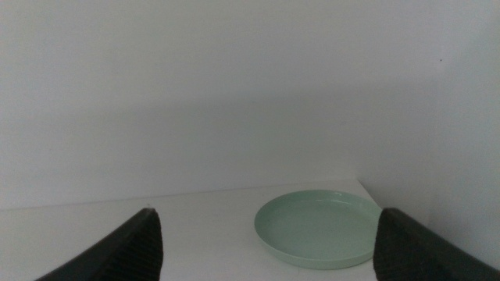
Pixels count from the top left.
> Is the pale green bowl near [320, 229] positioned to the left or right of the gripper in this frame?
That's right.
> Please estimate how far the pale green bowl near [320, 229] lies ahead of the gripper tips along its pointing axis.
The pale green bowl near [320, 229] is 33.9 cm ahead.
